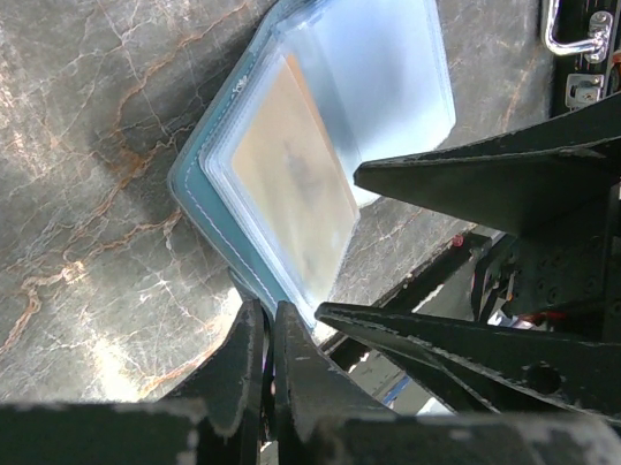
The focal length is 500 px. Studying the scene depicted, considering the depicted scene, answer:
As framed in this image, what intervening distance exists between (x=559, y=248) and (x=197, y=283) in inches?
5.42

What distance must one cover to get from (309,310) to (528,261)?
0.301 ft

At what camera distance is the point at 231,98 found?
153 millimetres

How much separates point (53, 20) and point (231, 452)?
4.93 inches

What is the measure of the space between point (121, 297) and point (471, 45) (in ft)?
0.789

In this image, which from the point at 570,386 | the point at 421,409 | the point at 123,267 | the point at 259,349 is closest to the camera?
the point at 259,349

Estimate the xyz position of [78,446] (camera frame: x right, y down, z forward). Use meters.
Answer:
(-0.015, 0.014, 0.031)

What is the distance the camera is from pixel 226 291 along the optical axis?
203 mm

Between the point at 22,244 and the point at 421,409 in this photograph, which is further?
the point at 421,409

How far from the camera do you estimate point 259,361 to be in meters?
0.096

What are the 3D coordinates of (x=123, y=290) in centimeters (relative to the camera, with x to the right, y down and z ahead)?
(-6.3, 2.0, 16.5)

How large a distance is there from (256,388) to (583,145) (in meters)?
0.132

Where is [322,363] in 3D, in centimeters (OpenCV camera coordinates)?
(0.2, 2.6, 9.7)

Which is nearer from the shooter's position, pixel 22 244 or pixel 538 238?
pixel 22 244

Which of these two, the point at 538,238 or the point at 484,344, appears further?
the point at 538,238

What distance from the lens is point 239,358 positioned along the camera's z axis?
0.318ft

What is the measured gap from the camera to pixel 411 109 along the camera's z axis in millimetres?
240

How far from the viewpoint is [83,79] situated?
135 mm

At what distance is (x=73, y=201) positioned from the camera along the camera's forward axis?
0.142 metres

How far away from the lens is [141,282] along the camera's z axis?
16.9cm

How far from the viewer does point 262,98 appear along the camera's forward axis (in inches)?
6.32

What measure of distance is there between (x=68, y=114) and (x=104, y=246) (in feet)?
0.138

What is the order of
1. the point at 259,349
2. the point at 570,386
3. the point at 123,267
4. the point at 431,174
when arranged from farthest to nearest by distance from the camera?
the point at 431,174, the point at 123,267, the point at 570,386, the point at 259,349
